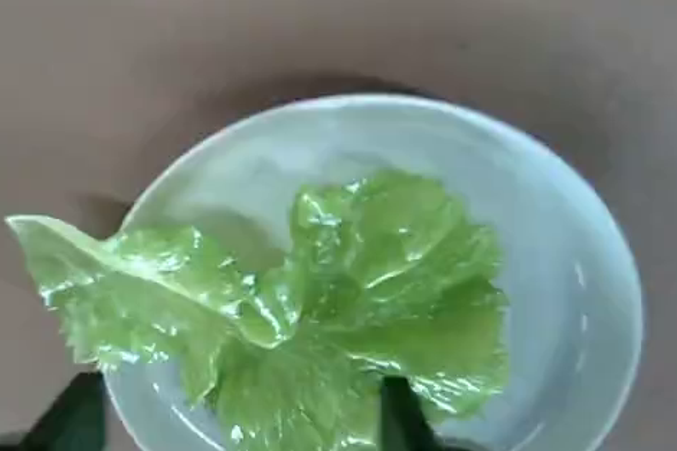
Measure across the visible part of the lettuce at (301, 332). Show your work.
Actual span ≈ 14.4 cm
Edges: (77, 360), (504, 307)
Span in pixels = √((504 − 77)² + (360 − 307)²) = 430 px
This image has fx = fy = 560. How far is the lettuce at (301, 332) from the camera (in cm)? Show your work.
Depth = focal length × actual span ÷ span in pixels = 560 × 14.4 ÷ 430 = 18.8 cm
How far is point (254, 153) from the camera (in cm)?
17.4
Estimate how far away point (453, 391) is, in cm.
19.2
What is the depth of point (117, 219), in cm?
19.7
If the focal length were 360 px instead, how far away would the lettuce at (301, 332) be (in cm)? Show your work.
Depth = focal length × actual span ÷ span in pixels = 360 × 14.4 ÷ 430 = 12.1 cm
